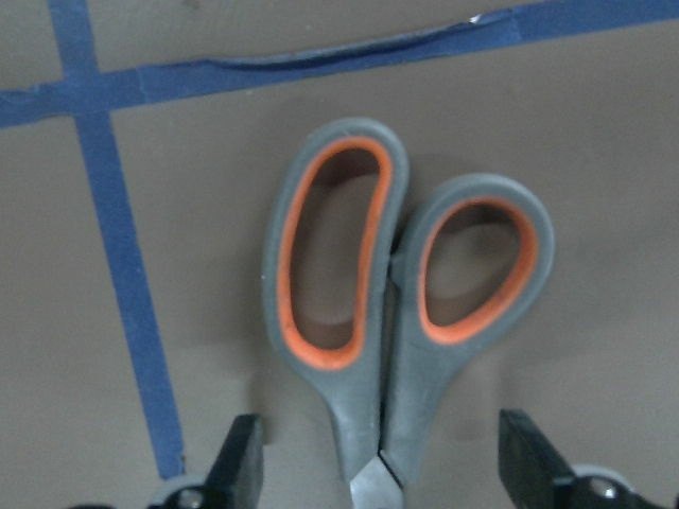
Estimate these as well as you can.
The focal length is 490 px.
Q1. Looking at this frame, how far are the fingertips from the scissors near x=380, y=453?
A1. 0.012 metres

